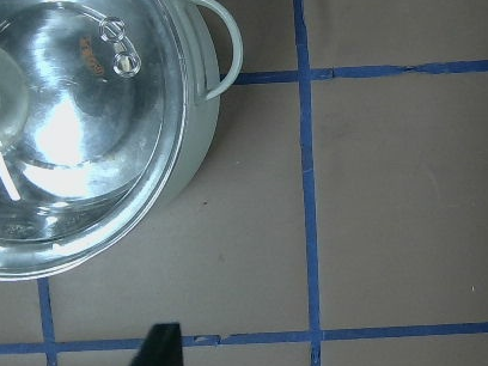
Gripper needs to go left or right to reach the lid located at 55,90?
Answer: My answer: left.
How far must I push the gripper forward so the fingertips line up with the lid located at 55,90? Use centimeters.
Answer: 27.5cm along the approach axis.
